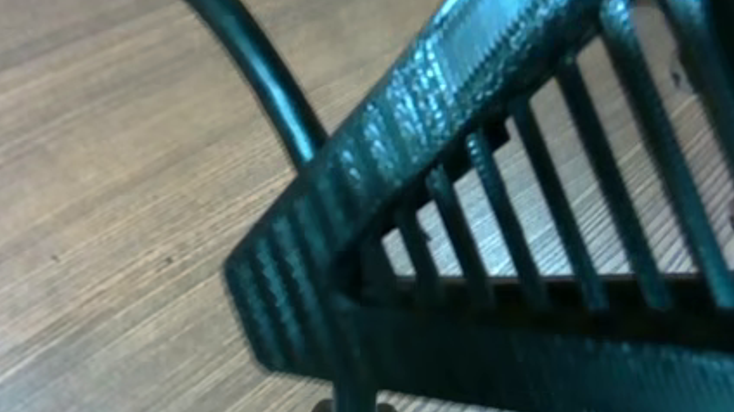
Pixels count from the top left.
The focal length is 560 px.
- Based on this photo, what's the distance between point 144,213 and point 118,11?
A) 0.141 m
B) 0.240 m
- A)
- Based on this photo, what's the distance between point 149,175 and point 532,238?
A) 0.251 m
B) 0.399 m
- A)
- Based on this photo, what's the distance between point 28,288 and point 340,225?
A) 0.543 m
B) 0.283 m
- B)
- Along the viewing direction, how far away is point 118,11?
A) 0.232 m
B) 0.361 m
- B)
- Is point 149,175 further away from the camera than point 28,288?
A) No
B) Yes
- B)
